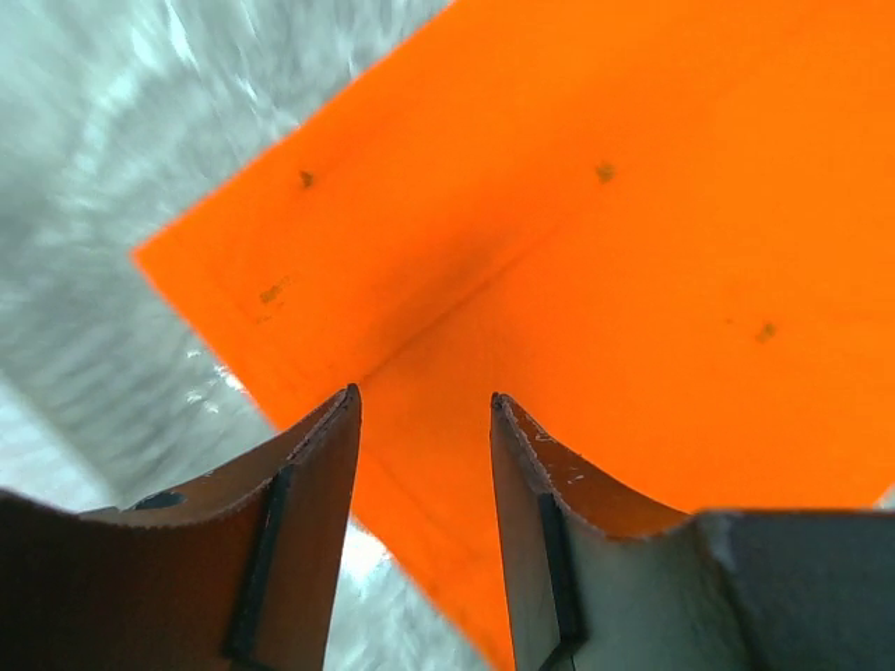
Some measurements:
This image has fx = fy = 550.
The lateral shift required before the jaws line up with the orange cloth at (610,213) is 8cm right.
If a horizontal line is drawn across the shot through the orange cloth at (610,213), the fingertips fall below it.
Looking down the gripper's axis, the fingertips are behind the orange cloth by 13cm.
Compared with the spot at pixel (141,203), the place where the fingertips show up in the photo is lower.
